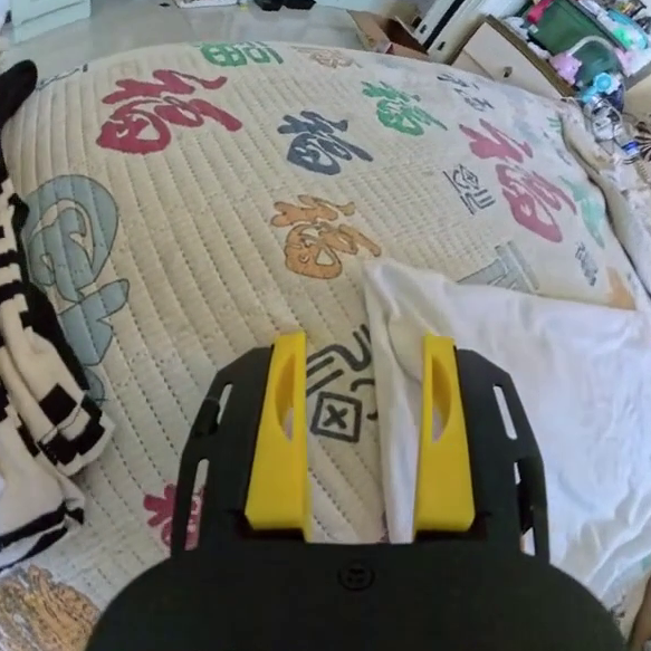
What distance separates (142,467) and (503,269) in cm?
34.7

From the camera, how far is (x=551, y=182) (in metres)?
0.430

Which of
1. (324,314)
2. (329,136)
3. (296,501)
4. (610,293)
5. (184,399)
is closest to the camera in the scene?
(296,501)

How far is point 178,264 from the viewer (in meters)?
0.190

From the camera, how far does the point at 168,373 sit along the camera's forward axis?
0.172 meters

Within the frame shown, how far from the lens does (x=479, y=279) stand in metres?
0.269

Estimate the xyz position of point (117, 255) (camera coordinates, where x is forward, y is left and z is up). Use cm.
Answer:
(18.0, 13.8, 4.5)

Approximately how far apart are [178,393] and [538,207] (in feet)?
1.616

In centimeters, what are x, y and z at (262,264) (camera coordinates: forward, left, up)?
(20.4, 4.2, 4.0)

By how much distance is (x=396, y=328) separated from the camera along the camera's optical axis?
0.210m

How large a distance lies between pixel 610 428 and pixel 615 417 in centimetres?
2.7

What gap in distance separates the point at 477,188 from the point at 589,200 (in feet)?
1.345

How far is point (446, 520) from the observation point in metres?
0.057

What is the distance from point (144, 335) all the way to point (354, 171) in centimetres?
21.5

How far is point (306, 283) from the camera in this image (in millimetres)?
207

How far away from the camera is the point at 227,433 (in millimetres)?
81

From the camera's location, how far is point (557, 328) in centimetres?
28.0

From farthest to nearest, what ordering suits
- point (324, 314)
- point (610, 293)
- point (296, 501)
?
point (610, 293)
point (324, 314)
point (296, 501)

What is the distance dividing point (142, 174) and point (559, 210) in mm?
560

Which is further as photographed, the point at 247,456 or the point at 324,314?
the point at 324,314

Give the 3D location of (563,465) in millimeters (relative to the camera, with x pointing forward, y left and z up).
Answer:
(231, -229, -139)

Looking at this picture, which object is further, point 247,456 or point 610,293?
point 610,293
